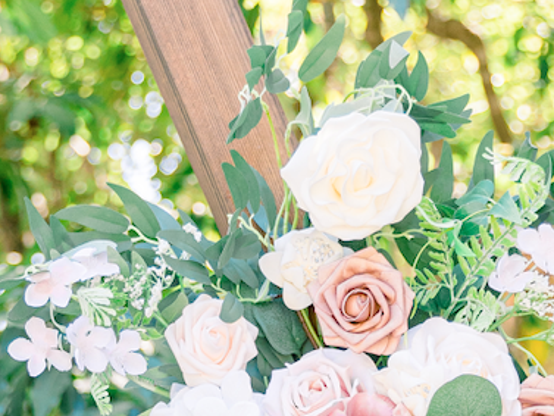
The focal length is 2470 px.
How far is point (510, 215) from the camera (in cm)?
153.6
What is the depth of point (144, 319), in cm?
157.5
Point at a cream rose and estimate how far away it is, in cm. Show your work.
Pixel: (450, 363)
Opposite edges: (388, 363), (517, 372)
Apparent span = √((517 − 388)² + (372 − 363)²) = 129 px
Real span ≈ 7.9 cm
Depth = focal length × real span / apparent span = 2470 × 7.9 / 129 = 151.3 cm
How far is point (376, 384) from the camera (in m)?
1.49
